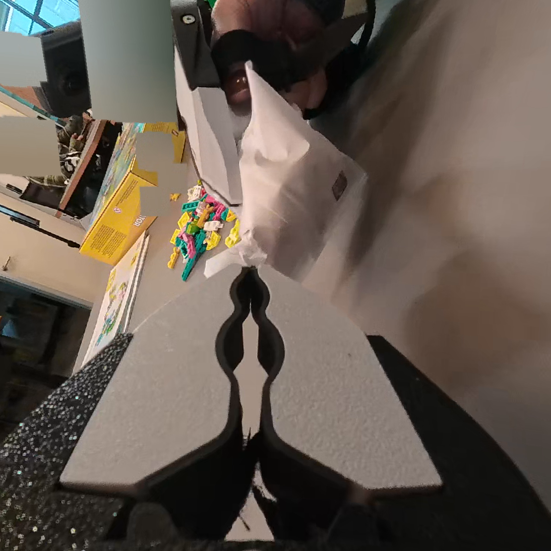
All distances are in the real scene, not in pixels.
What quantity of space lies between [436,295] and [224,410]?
0.346 feet

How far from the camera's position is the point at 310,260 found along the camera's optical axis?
0.566ft

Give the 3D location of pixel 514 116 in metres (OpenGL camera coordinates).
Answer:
(0.088, 0.058, -0.160)

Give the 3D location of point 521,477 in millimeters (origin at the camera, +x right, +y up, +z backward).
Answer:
(40, -33, -66)

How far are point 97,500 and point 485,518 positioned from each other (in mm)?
59

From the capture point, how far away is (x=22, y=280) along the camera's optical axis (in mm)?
3642

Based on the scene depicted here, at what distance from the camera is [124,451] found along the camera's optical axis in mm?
65

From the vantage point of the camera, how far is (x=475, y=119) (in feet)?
0.569

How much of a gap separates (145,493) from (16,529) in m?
0.018

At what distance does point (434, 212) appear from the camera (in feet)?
0.558

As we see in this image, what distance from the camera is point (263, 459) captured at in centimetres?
7.6

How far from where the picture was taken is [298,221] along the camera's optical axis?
163mm

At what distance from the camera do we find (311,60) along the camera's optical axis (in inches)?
8.41

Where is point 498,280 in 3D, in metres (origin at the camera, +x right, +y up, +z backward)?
(0.073, -0.003, -0.137)

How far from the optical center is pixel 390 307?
16.7cm
